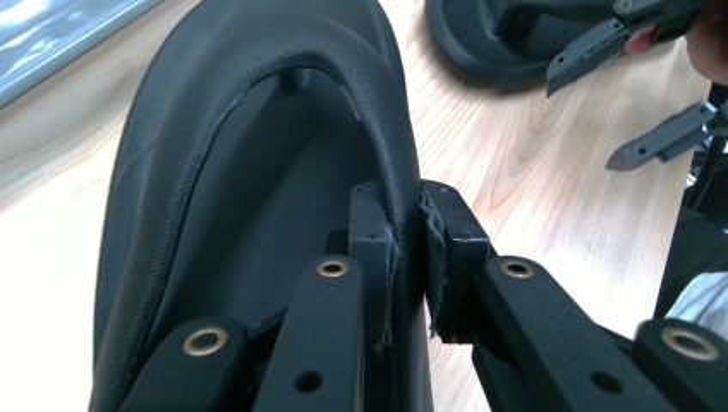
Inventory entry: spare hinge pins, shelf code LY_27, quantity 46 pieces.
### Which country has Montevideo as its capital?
Uruguay

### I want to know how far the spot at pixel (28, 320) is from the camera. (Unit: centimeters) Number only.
15.8

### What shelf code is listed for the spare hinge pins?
The shelf code listed is LY_27.

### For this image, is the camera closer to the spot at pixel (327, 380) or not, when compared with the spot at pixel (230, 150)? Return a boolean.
True

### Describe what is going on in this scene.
A gripper is pinching the strap of a slipper above a wooden surface. Another slipper lies near the top right, where part of a hand and a second gripper's jaws can also be seen.

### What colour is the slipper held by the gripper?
The slipper is black.

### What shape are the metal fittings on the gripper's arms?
Round, like small rings

